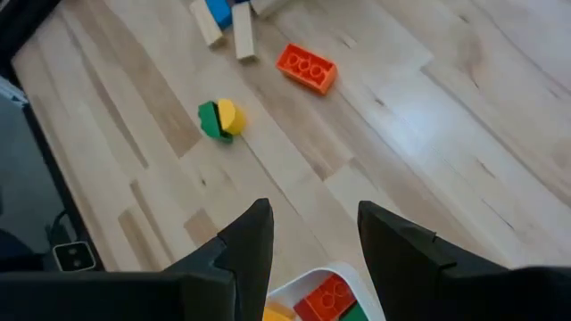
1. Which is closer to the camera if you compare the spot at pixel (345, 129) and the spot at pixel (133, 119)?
The spot at pixel (345, 129).
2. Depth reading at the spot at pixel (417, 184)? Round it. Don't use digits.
Twenty-nine centimetres.
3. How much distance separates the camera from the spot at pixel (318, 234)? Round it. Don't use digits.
Thirty-two centimetres.
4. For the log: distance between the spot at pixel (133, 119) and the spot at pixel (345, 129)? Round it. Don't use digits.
Thirty-one centimetres.
